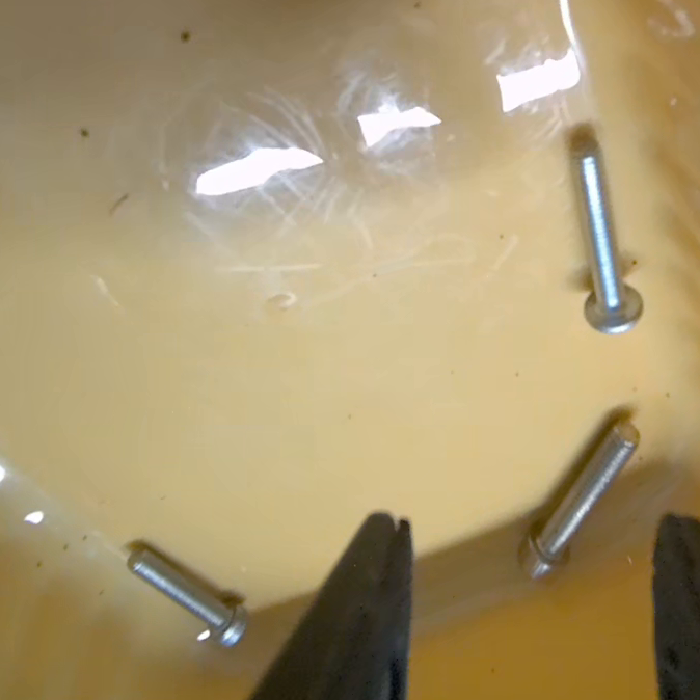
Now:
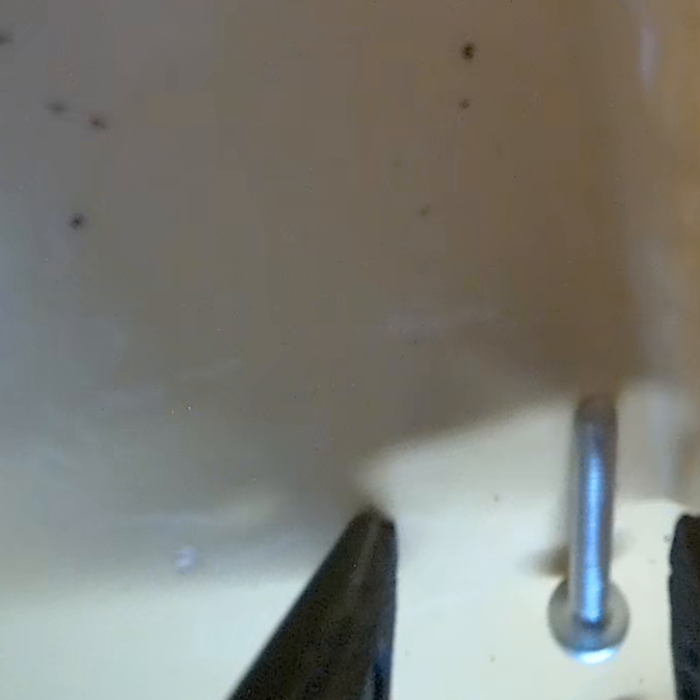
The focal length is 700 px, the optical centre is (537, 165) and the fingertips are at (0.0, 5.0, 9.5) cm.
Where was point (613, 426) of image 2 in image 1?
[599, 157]
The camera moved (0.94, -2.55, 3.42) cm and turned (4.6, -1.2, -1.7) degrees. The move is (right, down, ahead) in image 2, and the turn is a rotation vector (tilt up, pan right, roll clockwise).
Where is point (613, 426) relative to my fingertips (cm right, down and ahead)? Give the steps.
Same point in image 1: (599, 157)
Lens distortion: small, but non-square pixels can throw off triangulation
Estimated depth ≈ 9.6 cm
Right of the camera ≈ 1.0 cm
Down from the camera ≈ 3.4 cm
From the fingertips = (right, down, depth) - fingertips = (1.0, 3.4, 9.6) - (0.0, 5.0, 9.5) = (1.0, -1.6, 0.1) cm
Between the fingers? maybe
